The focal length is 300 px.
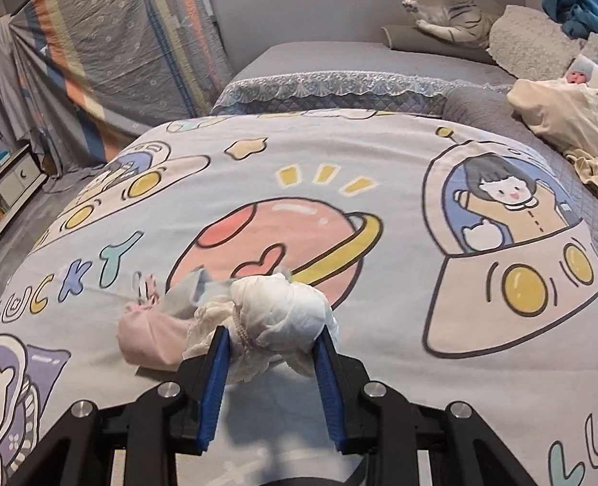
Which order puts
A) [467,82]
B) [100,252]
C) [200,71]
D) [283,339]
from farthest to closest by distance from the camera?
[200,71], [467,82], [100,252], [283,339]

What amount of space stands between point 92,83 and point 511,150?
87.57 inches

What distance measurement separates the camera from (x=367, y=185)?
0.282 meters

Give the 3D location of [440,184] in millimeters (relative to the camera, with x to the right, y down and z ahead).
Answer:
(144, -60, 271)

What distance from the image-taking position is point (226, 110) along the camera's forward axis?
1144mm

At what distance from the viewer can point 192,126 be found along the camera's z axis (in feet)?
1.525

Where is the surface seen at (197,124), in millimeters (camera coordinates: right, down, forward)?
(-171, -209, 464)

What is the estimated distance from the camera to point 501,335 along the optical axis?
0.159m

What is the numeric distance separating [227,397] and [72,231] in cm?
30.7

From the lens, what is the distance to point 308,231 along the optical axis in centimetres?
24.7

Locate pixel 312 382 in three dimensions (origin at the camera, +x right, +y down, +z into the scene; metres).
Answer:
(0.009, 0.084, 0.164)

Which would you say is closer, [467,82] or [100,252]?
[100,252]

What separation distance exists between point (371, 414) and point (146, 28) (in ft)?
6.362

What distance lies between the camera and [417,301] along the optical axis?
0.623ft

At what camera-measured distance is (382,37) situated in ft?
5.175

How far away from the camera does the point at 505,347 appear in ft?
0.501

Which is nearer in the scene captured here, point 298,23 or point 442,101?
point 442,101

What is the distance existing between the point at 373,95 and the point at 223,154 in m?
0.920

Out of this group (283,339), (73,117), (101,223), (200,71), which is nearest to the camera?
(283,339)

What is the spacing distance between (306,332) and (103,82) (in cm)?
215.1

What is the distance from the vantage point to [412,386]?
0.496ft

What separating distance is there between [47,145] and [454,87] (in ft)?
9.476

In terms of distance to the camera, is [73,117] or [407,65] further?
[73,117]
